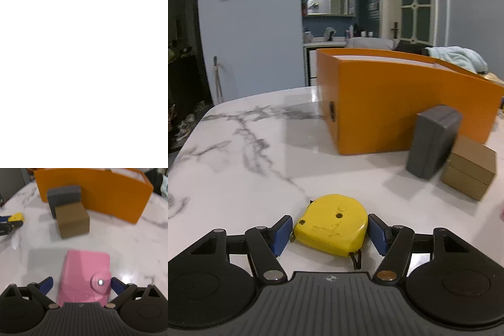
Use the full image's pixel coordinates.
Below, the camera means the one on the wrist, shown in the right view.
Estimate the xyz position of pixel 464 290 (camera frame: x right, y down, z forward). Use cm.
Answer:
(4.3, 3.9, 4.3)

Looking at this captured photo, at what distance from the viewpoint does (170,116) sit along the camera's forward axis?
1734mm

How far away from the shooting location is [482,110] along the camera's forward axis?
9.19 inches

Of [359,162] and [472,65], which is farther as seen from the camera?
[472,65]

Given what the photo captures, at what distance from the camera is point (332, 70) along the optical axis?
0.20 m

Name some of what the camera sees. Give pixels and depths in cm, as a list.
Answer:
- marble table (240,160): 23.9 cm
- yellow tape measure (330,225): 13.5 cm

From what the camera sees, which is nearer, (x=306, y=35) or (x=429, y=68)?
(x=429, y=68)

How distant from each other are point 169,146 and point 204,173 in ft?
7.50

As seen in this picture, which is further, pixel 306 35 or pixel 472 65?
pixel 306 35

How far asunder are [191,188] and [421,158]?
0.28m

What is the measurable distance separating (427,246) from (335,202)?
83 mm

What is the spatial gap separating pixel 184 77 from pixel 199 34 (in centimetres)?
92.4

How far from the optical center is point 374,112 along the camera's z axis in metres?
0.21

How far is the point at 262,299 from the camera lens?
0.04 metres

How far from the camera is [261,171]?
0.22 meters

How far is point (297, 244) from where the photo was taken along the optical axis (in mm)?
148

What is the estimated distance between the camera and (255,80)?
1.53 metres

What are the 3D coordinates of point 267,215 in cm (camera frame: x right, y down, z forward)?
(-6.6, 4.5, 17.2)
